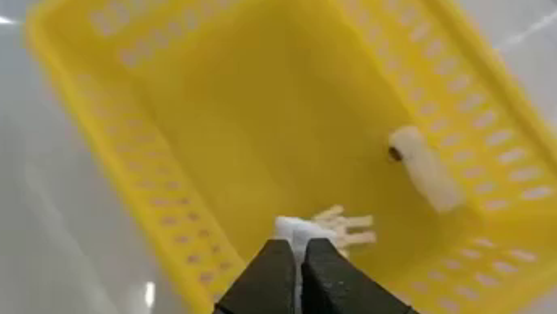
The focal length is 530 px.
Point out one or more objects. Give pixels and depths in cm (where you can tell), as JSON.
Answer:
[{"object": "whitish trinket", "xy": [327, 230]}, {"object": "yellow basket", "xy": [225, 86], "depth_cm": 21.0}]

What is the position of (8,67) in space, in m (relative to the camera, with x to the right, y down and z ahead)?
(-0.112, -0.037, 0.215)

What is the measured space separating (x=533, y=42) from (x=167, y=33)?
0.146 metres

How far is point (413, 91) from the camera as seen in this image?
0.201 meters

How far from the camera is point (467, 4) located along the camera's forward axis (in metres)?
0.222

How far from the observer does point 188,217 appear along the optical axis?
180 mm

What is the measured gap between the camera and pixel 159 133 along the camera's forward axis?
0.678ft

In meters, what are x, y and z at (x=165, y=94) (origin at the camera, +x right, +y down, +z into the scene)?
(-0.045, -0.025, 0.209)

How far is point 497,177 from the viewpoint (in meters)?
0.184

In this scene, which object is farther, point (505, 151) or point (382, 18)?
point (382, 18)

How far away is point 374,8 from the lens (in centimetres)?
19.8

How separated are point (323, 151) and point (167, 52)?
0.071 m

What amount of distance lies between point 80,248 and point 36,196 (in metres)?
0.028

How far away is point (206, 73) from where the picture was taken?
21.1cm

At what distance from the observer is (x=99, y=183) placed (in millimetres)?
207

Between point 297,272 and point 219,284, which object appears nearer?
point 297,272

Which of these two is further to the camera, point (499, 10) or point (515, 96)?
point (499, 10)

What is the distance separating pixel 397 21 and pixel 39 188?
15.2cm
